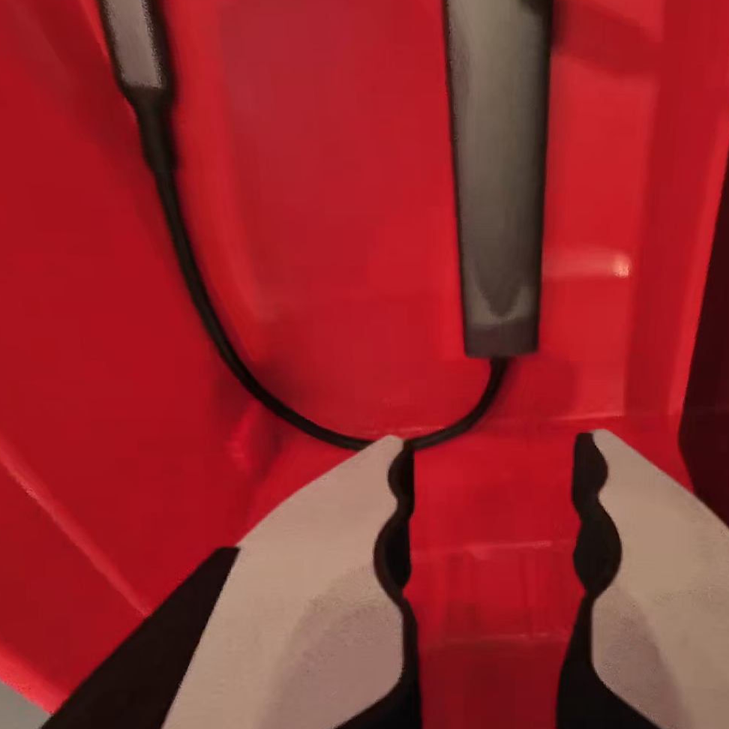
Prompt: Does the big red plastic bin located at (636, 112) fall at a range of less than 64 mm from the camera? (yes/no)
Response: no

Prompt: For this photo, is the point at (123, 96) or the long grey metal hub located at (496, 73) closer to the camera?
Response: long grey metal hub located at (496, 73)

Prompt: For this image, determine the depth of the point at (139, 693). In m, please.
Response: 0.072

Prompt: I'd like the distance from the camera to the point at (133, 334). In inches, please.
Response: 6.1

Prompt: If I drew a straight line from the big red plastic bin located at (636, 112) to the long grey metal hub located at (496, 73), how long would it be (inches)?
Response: 1.4

